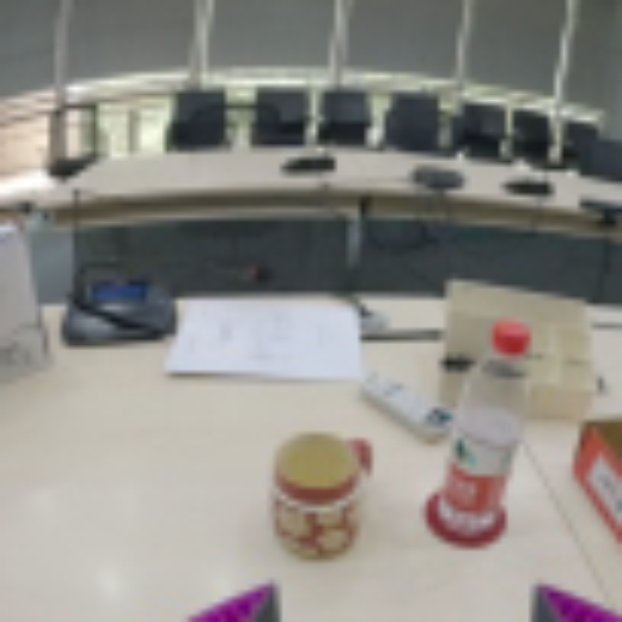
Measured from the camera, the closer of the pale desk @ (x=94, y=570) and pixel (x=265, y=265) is the pale desk @ (x=94, y=570).
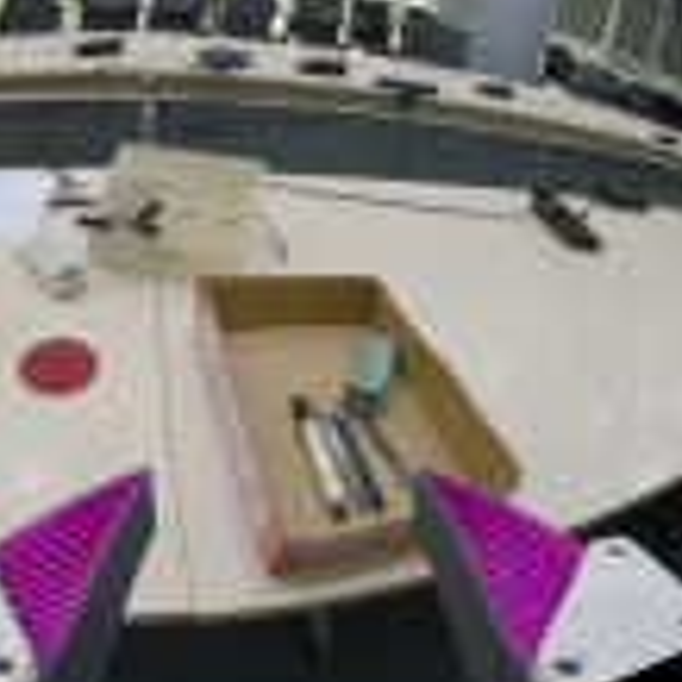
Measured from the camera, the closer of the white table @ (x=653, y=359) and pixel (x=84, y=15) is the white table @ (x=653, y=359).
